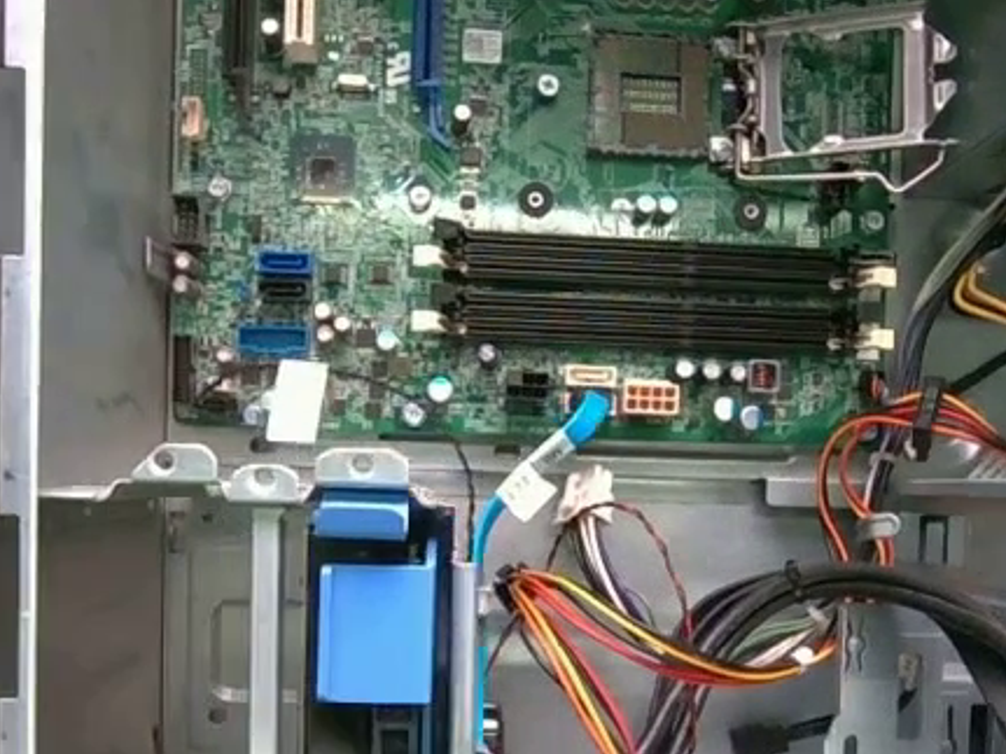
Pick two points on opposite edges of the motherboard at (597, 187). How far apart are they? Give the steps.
Physical size ≈ 24.3 cm
Edges: (175, 180), (887, 193)
Apparent size = sqrt((887 - 175)^2 + (193 - 180)^2) = 712 px
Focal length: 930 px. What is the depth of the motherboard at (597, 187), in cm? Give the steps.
Depth = focal length * physical size / apparent size = 930 * 24.3 / 712 = 31.7 cm
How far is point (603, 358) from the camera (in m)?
0.32
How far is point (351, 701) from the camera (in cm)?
17.3
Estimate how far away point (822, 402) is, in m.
0.32
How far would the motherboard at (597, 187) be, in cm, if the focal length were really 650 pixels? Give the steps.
Depth = focal length * physical size / apparent size = 650 * 24.3 / 712 = 22.2 cm
